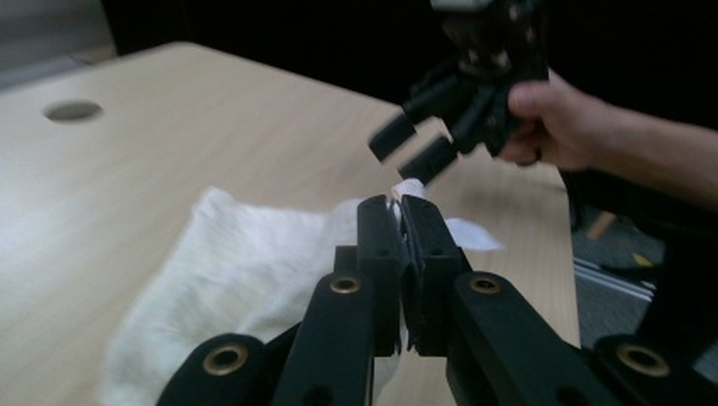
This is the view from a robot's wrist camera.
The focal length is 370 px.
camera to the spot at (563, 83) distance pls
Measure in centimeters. 27.1 cm.
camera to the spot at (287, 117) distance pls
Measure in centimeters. 44.7 cm.
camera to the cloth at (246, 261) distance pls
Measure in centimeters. 26.5 cm.
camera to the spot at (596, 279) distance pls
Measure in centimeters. 126.8 cm.
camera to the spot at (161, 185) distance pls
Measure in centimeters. 32.1 cm.
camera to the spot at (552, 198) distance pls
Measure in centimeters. 39.5 cm.
